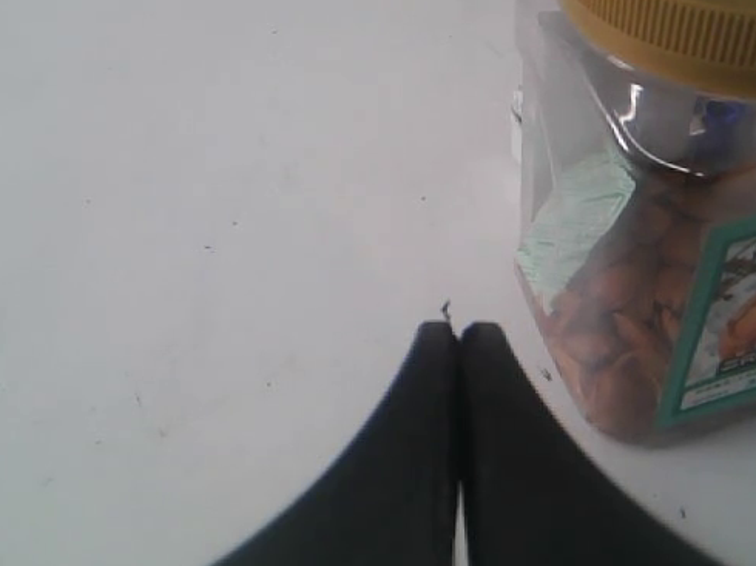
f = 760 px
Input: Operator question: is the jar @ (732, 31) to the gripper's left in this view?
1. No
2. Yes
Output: 1
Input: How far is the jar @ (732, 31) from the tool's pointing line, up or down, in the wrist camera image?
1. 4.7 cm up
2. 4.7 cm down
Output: 1
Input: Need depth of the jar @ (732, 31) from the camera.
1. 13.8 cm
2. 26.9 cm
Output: 1
